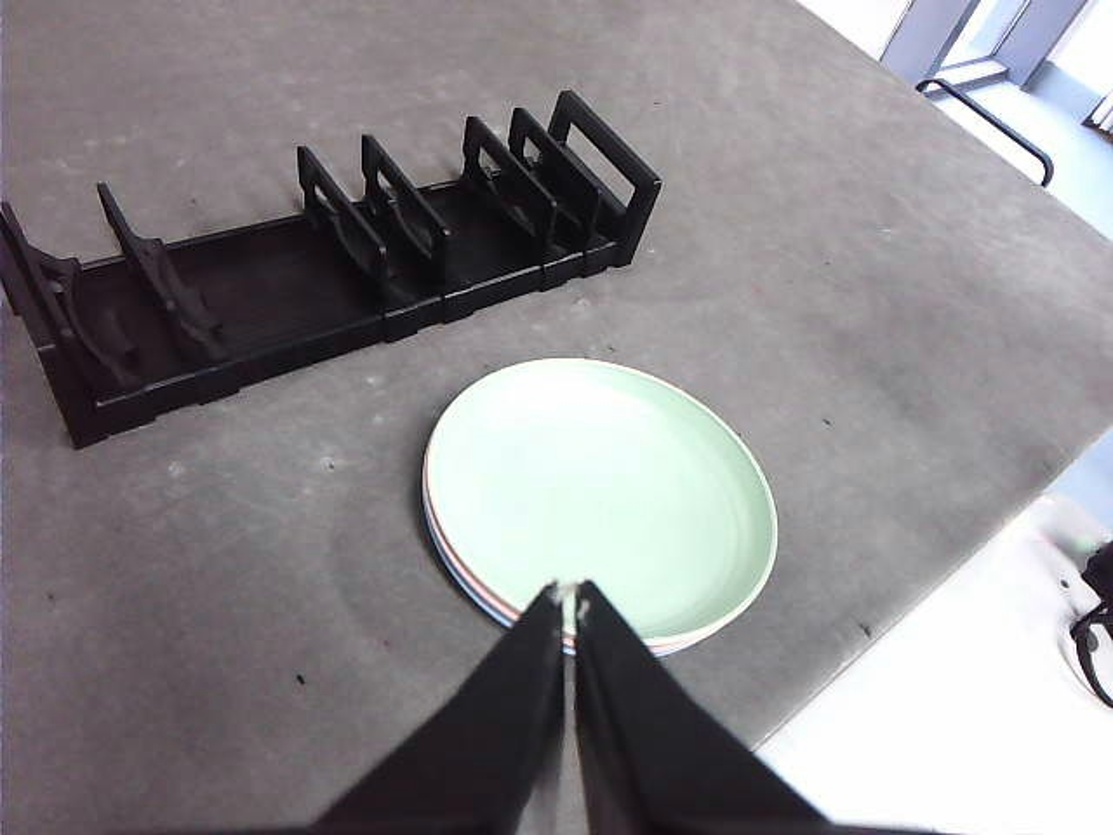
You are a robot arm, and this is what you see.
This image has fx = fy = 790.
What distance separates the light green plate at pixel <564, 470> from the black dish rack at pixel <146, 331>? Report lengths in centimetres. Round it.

26

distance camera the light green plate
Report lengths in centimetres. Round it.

49

